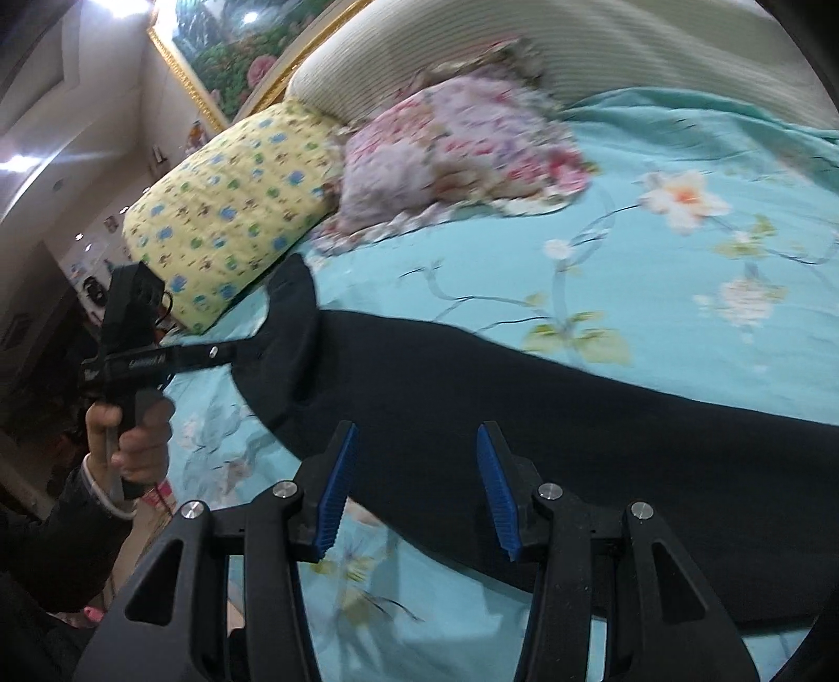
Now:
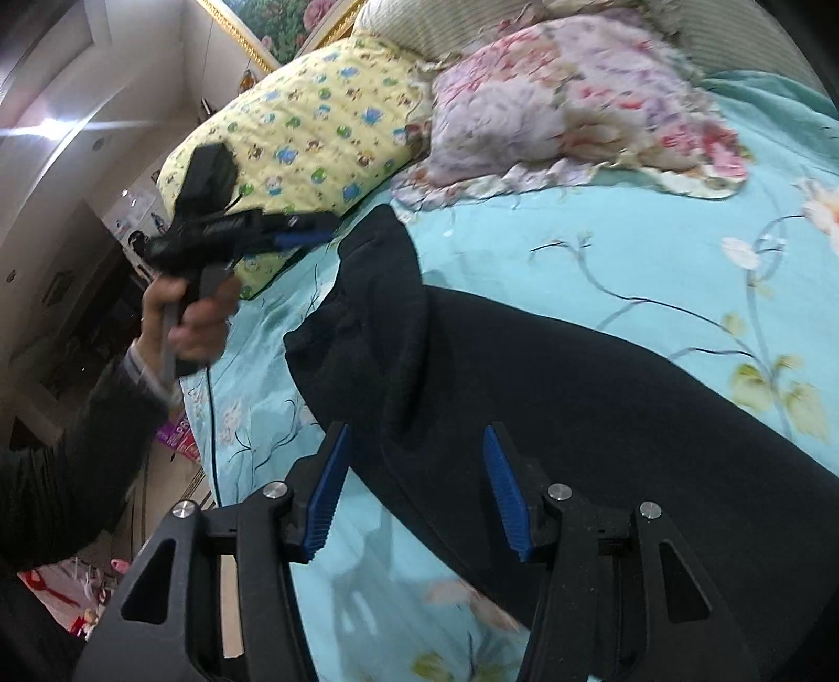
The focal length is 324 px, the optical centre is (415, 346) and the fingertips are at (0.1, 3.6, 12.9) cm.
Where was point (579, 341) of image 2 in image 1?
[410, 327]
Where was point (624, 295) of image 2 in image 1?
[456, 297]
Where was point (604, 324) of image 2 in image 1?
[438, 317]
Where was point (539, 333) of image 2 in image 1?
[386, 327]
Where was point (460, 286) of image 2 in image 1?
[349, 307]
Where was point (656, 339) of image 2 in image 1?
[473, 320]
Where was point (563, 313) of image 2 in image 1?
[411, 315]
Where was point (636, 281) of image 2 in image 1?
[468, 285]
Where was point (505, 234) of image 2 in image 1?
[384, 268]
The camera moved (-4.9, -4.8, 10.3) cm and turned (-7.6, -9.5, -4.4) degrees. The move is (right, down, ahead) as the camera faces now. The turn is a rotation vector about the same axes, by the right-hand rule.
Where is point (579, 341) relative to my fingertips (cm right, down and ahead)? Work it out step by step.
In image 1: (410, 327)
Lens distortion: too large to triangulate
Estimated depth: about 16.4 cm
Right of the camera: about 9.1 cm
Down from the camera: about -0.3 cm
From the fingertips = (right, down, depth) - fingertips = (9.1, -0.3, 16.4) - (0.1, 3.6, 12.9) = (9.0, -3.9, 3.5) cm
Would the fingertips close on that exact spot? no
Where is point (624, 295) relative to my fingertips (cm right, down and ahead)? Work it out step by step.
In image 1: (456, 297)
Lens distortion: too large to triangulate
Estimated depth: about 18.6 cm
Right of the camera: about 14.3 cm
Down from the camera: about -3.5 cm
From the fingertips = (right, down, depth) - fingertips = (14.3, -3.5, 18.6) - (0.1, 3.6, 12.9) = (14.2, -7.1, 5.7) cm
Would the fingertips close on that exact spot? no
